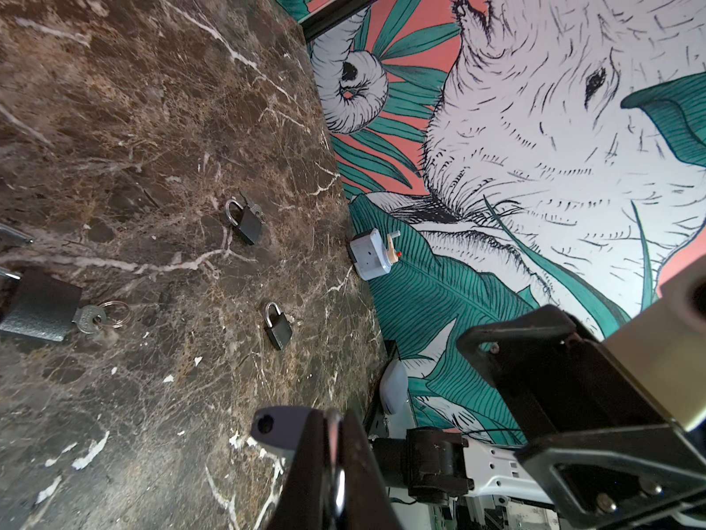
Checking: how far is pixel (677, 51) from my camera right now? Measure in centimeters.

Pixel (677, 51) sits about 50.5 centimeters away.

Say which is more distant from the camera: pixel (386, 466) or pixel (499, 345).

Pixel (386, 466) is farther.

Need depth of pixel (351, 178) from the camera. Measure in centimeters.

Its depth is about 72.1 centimeters.

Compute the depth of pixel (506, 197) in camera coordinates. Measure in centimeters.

The depth is 63.0 centimeters.

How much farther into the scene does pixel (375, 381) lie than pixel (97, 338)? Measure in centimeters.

43.2 centimeters, approximately.

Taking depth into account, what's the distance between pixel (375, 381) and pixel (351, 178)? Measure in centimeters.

Estimated: 43.5 centimeters.

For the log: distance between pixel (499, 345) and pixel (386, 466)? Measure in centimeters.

The distance is about 35.3 centimeters.

